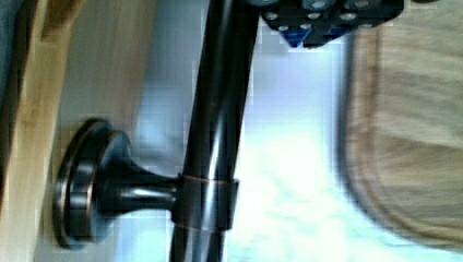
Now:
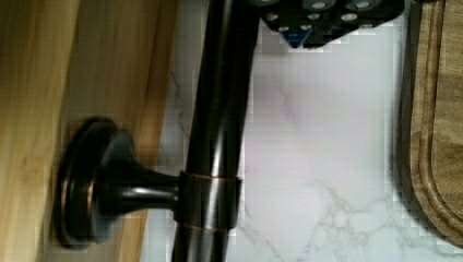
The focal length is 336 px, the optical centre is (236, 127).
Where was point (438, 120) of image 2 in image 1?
[378, 113]
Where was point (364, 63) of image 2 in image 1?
[310, 59]
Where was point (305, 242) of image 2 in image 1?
[254, 233]
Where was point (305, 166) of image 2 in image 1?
[254, 159]
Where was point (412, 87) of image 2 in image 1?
[353, 82]
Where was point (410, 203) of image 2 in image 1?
[355, 194]
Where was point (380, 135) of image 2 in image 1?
[326, 129]
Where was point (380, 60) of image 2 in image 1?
[326, 56]
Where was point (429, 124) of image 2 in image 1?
[370, 117]
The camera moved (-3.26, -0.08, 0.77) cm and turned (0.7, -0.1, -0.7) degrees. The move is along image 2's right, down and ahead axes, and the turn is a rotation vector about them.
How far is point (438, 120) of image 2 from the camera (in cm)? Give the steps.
In image 1: (378, 113)
Lens distortion: small
With the camera's turn undone = (378, 113) rotated by (-0.7, 0.1, 0.7) degrees = (379, 119)
Parallax in x = 379 - 438 = -59 px
Pixels from centre = 379 - 236 = 143 px
Depth = (focal length × move right - pixels from centre × move ahead) / parallax = (336 × (-3.26) - 143 × 0.77) / (-59) = (-1095.36 - 110.11) / (-59) = -1205.47 / (-59) = 20.4 cm
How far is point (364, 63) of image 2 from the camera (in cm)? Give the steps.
In image 1: (310, 59)
Lens distortion: small
With the camera's turn undone = (310, 59) rotated by (-0.7, 0.1, 0.7) degrees = (311, 64)
Parallax in x = 311 - 364 = -53 px
Pixels from centre = 311 - 236 = 75 px
Depth = (focal length × move right - pixels from centre × move ahead) / parallax = (336 × (-3.26) - 75 × 0.77) / (-53) = (-1095.36 - 57.75) / (-53) = -1153.11 / (-53) = 21.8 cm
